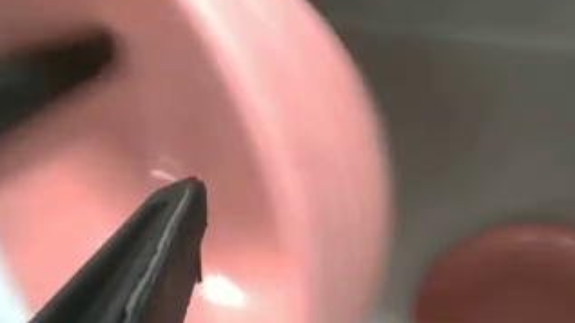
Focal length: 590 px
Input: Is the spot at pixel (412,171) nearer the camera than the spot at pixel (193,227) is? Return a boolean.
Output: false
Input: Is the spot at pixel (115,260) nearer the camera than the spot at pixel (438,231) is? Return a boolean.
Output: true
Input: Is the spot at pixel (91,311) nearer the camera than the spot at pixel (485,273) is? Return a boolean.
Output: true
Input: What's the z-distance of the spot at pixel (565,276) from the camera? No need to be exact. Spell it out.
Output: forty-one centimetres
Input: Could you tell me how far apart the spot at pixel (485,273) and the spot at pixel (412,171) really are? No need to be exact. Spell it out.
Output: seventeen centimetres
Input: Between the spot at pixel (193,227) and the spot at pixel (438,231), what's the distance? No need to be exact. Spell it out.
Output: forty-three centimetres
